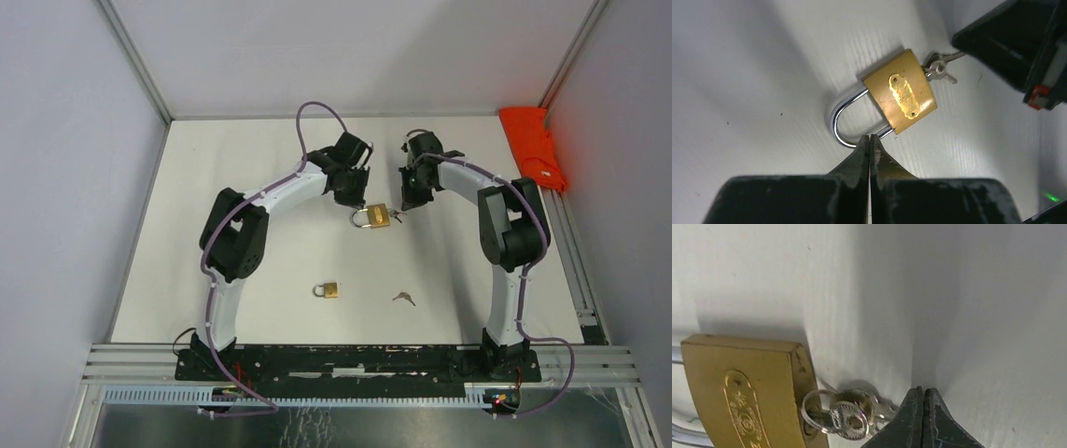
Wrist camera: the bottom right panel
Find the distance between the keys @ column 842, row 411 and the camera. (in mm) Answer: 160 mm from the camera.
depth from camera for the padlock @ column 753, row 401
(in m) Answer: Somewhere near 0.161 m.
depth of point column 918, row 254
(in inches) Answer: It's roughly 5.0 in from the lens.
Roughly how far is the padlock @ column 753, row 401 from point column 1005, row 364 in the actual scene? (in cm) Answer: Best guess: 10.1 cm.
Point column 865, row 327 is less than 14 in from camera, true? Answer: yep
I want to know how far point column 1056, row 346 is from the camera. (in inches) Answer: Maybe 4.9 in.
